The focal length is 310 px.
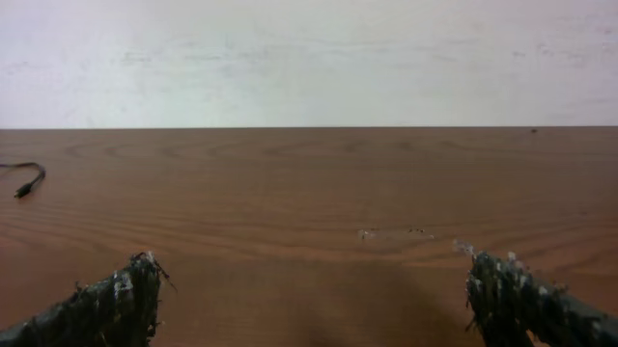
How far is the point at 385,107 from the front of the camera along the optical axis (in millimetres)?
584

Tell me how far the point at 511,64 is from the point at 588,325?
59.5cm

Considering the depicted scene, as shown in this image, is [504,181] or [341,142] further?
[341,142]

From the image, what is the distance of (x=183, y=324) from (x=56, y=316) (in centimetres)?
24.0

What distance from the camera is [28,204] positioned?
0.440 meters

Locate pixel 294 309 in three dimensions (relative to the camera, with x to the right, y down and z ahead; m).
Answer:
(-0.010, 0.122, 0.276)

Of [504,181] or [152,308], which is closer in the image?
[152,308]

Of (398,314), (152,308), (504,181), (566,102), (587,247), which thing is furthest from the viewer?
(566,102)

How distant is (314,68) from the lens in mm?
565

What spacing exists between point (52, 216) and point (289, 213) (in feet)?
1.045

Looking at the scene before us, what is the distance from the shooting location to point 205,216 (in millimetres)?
398

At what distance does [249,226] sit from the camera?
37.6 cm

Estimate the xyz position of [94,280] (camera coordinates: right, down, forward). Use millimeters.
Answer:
(-216, 110, 316)

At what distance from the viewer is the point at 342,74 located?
0.564 metres

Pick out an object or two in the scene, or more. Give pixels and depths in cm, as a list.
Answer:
- white wall [309, 58]: 55.8 cm

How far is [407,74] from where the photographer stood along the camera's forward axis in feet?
1.813

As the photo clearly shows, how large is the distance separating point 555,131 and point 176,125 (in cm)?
72.0

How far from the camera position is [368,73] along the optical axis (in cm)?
55.9
